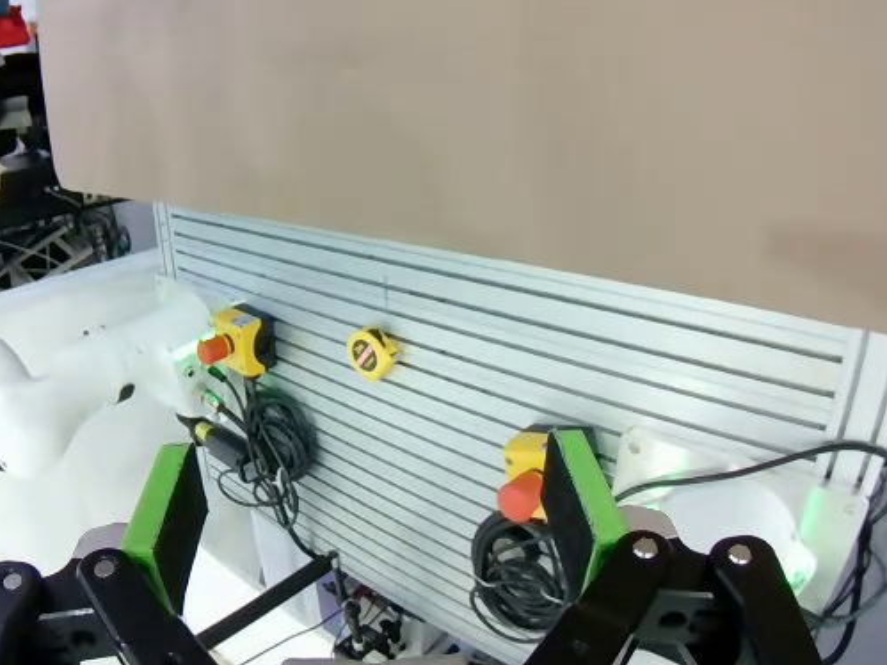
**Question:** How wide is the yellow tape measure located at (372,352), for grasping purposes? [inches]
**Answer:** approx. 2.4 inches

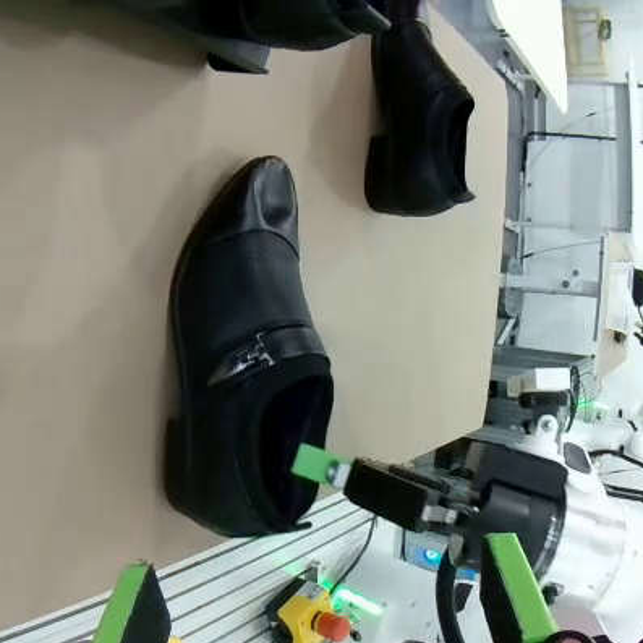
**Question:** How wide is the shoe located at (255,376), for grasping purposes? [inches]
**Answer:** approx. 3.9 inches

